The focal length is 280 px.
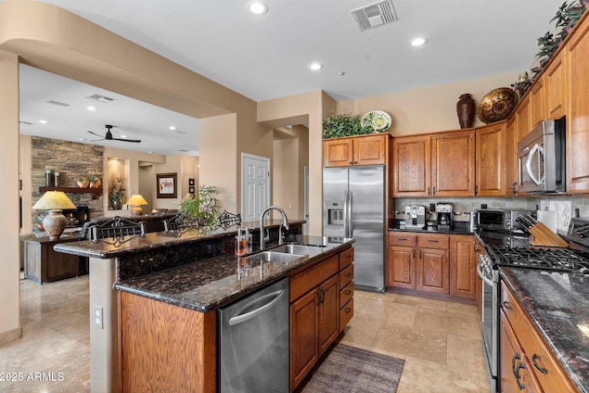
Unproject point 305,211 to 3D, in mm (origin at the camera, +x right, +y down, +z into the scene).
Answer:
(280, 388, 7168)

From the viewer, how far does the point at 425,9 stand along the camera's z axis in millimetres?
2560

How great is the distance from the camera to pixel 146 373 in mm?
1353

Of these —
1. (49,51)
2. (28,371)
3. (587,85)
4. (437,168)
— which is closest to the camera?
(587,85)

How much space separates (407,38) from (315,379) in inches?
131

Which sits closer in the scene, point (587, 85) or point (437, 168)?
point (587, 85)

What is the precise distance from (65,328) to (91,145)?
7256 millimetres

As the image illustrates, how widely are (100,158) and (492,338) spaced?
1019 cm

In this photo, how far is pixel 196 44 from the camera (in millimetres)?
3146

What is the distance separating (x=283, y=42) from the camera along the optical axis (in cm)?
311

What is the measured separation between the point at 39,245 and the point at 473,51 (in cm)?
648

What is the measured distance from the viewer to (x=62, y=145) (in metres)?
7.80

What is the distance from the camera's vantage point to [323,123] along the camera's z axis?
4479mm

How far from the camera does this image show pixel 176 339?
1240 millimetres

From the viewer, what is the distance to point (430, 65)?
11.8 feet

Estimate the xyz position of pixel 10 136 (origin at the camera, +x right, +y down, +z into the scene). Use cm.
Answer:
(-266, -56, 265)

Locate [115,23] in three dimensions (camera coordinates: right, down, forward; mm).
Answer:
(-1735, -1675, 2744)

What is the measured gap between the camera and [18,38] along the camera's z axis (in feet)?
7.95

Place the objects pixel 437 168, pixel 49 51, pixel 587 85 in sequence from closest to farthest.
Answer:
1. pixel 587 85
2. pixel 49 51
3. pixel 437 168

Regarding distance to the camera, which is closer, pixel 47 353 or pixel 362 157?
pixel 47 353

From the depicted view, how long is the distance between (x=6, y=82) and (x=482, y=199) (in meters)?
5.59

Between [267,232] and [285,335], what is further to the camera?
[267,232]

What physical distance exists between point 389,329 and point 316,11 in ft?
10.4
